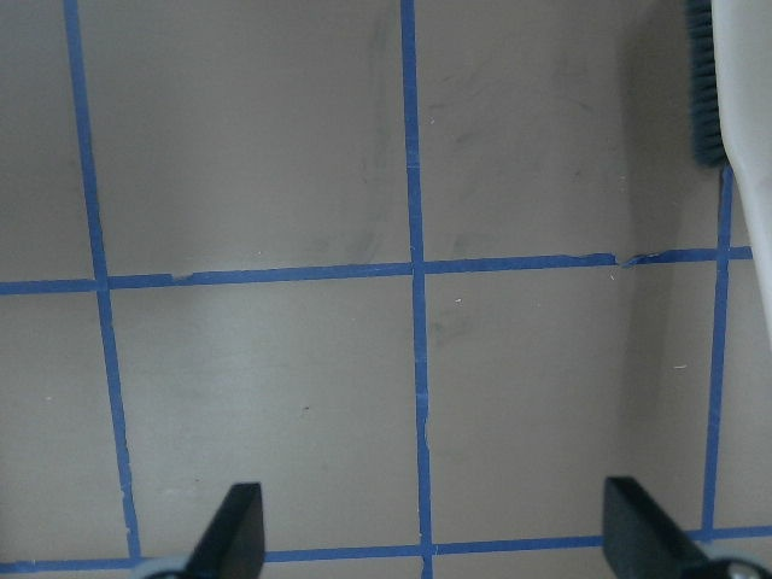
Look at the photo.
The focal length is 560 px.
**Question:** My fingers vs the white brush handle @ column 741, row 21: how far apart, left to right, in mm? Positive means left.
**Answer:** -215

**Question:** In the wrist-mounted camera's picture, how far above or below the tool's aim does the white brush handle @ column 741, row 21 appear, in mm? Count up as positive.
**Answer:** 213

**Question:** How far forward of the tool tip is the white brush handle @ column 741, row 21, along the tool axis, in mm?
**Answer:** 217

